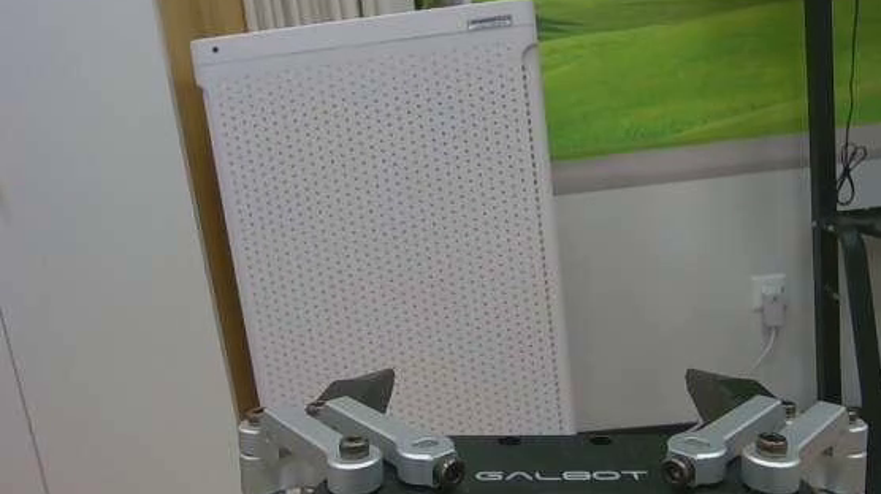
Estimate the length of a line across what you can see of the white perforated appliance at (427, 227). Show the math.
True size: about 54.1 cm
Edge pixels: (231, 247), (551, 215)
Apparent size = sqrt((551 - 231)^2 + (247 - 215)^2) = 322 px
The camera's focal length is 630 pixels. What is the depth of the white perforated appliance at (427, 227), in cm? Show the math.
Distance from the camera = focal length * true size / apparent size = 630 * 54.1 / 322 = 105.8 cm
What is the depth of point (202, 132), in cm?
110.1
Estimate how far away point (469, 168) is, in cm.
100.8
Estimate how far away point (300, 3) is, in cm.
133.0
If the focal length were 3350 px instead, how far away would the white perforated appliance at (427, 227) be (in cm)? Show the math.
Distance from the camera = focal length * true size / apparent size = 3350 * 54.1 / 322 = 562.8 cm
